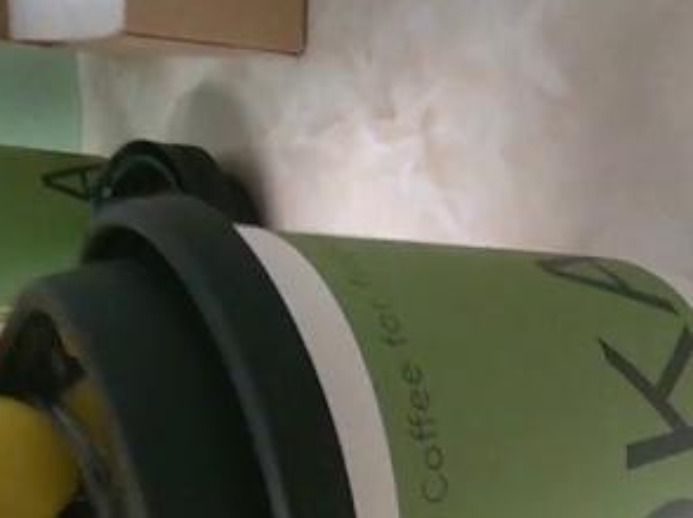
Tell me the distance from the viewpoint to the cup located at <505, 443>. No need to be exact.
Answer: 13 cm
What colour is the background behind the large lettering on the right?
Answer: Green
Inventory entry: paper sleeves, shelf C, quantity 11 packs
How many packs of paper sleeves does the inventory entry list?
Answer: The entry lists 11 packs of paper sleeves.
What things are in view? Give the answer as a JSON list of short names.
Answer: ["printed cup", "dark round parts", "brown cardboard-like box", "rounded yellow object", "pale mottled surface"]
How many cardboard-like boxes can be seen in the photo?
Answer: Just one
